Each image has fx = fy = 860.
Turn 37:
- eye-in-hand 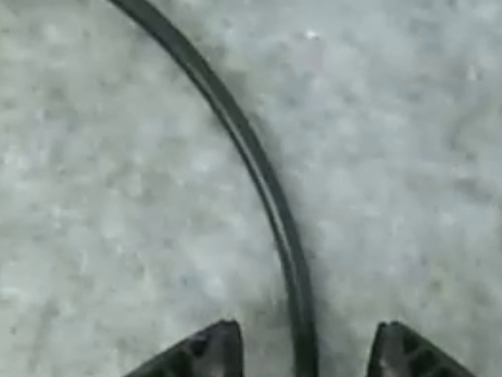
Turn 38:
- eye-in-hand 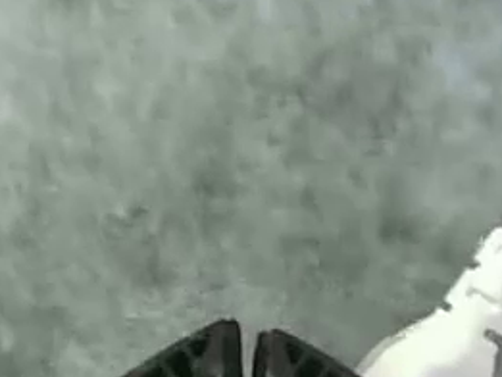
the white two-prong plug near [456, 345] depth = 11.8 cm.
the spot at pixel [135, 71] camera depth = 13.7 cm.
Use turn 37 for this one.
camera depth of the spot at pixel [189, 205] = 12.5 cm.
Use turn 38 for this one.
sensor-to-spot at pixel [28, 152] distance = 14.0 cm.
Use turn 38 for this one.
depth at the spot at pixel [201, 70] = 13.6 cm.
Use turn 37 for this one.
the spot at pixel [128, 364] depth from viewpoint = 12.6 cm.
